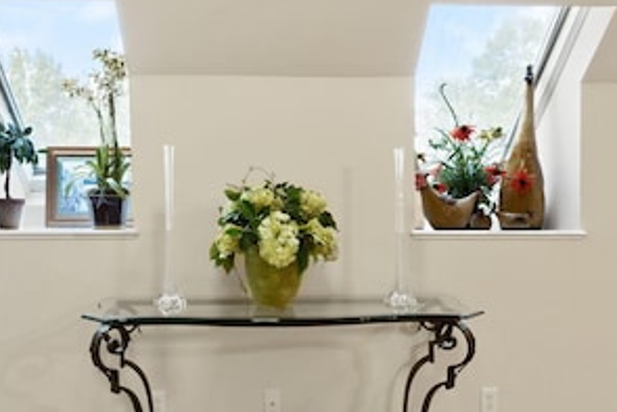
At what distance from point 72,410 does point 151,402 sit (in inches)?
13.1

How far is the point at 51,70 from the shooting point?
113 inches

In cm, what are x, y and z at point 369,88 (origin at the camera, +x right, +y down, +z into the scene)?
(23, -46, 269)

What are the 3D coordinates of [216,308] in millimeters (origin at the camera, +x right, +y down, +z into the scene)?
(-329, 364, 2372)

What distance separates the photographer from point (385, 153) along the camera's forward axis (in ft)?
8.86

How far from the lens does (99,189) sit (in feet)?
8.86

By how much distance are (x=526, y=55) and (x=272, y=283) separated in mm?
1569

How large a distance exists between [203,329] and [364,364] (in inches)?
25.7

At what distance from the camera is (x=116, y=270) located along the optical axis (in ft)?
8.53

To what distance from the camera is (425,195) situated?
9.19 ft

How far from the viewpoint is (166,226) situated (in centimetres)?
249

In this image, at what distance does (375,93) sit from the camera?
269cm

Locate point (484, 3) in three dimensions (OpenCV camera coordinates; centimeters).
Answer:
(64, -74, 252)

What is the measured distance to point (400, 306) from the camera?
241 cm

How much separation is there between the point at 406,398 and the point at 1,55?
219 cm

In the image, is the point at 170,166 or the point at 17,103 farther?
the point at 17,103

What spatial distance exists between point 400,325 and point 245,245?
29.7 inches

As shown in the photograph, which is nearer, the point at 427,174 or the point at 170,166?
the point at 170,166

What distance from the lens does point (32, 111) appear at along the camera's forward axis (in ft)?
9.61

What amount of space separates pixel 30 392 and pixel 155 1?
61.1 inches
